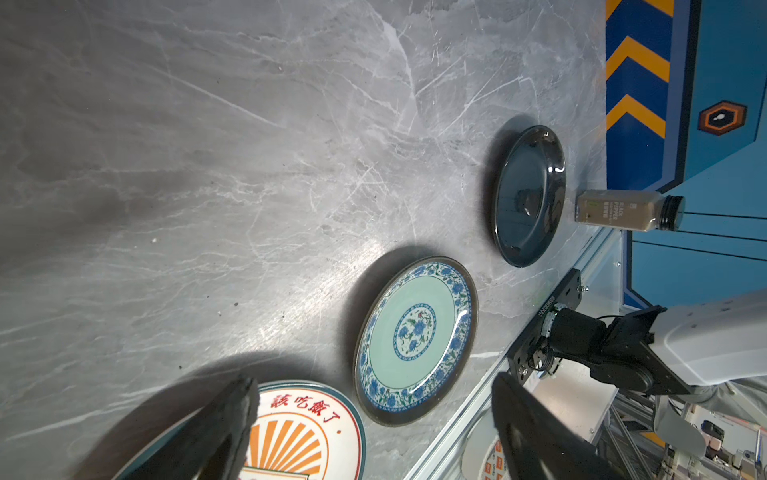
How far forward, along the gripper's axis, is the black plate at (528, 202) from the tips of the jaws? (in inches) 9.8 inches
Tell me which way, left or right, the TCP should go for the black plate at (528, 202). right
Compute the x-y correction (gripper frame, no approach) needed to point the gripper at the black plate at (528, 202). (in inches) 7.7 inches to the right and 1.0 inches down
